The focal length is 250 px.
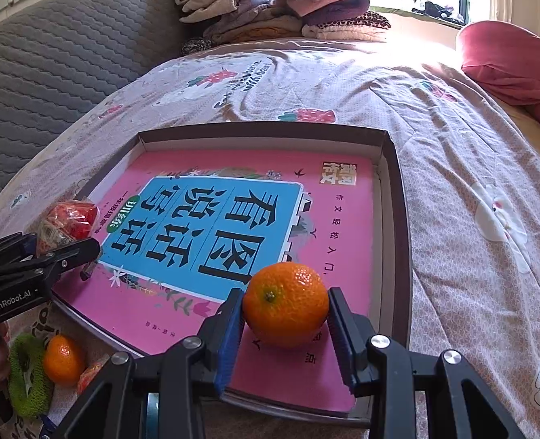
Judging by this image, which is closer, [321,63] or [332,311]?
[332,311]

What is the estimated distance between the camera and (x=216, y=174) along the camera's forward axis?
0.758ft

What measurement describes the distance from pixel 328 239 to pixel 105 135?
448 mm

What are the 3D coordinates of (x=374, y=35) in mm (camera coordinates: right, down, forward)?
(416, -783, 761)

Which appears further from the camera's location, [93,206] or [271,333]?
[93,206]

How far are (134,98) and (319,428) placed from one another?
67.3 centimetres

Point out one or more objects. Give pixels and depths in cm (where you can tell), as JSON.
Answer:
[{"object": "shallow box tray", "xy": [394, 207], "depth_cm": 15.4}, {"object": "green knitted ring", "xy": [27, 377]}, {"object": "pink picture book", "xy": [321, 231], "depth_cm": 16.8}]

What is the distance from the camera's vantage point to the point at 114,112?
45.3cm

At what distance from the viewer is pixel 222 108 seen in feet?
1.107

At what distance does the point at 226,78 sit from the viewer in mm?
443

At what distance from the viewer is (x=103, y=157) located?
0.308 meters

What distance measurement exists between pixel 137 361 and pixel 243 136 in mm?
228

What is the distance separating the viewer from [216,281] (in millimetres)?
152

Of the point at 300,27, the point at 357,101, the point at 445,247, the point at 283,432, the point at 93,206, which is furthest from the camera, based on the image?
the point at 300,27

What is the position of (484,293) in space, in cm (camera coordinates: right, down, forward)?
(14.1, 4.7, 11.2)

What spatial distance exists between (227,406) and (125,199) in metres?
0.221

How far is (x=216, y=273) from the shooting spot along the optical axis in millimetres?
156

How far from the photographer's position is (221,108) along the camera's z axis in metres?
0.336
